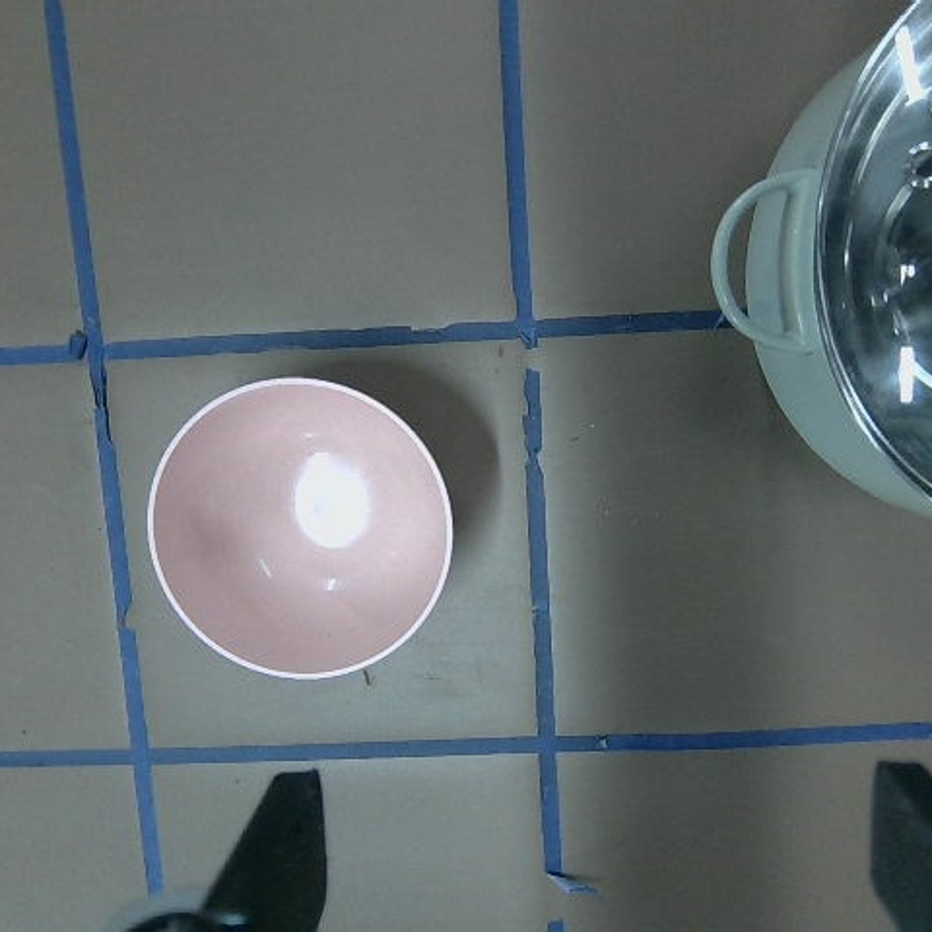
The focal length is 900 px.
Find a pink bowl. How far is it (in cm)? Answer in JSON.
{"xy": [299, 527], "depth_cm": 50.2}
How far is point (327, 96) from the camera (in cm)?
47.5
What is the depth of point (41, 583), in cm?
52.1
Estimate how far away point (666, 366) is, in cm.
48.8
